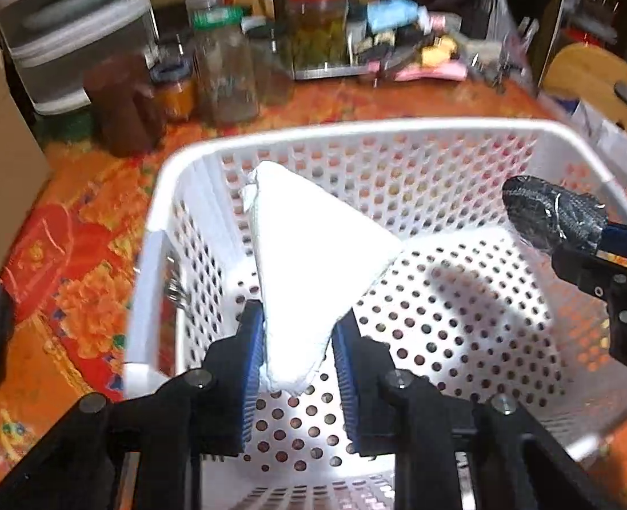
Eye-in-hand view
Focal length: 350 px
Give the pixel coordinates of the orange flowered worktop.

(x=78, y=270)

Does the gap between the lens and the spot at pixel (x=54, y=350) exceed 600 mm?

No

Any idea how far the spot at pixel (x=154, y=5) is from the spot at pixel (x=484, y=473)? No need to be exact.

958 mm

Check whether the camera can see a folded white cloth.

Yes

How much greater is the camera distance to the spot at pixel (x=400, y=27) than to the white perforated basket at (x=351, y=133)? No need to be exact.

261 mm

